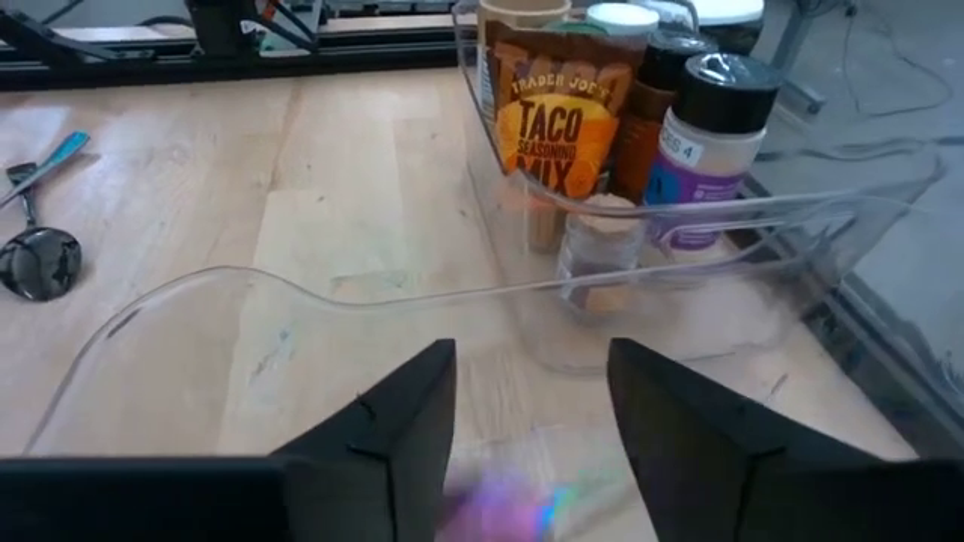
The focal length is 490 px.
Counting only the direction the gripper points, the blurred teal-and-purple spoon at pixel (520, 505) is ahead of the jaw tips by 52mm.
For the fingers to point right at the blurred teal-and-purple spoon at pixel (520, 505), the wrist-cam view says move down.
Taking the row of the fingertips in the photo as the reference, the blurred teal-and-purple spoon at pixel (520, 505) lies below it.
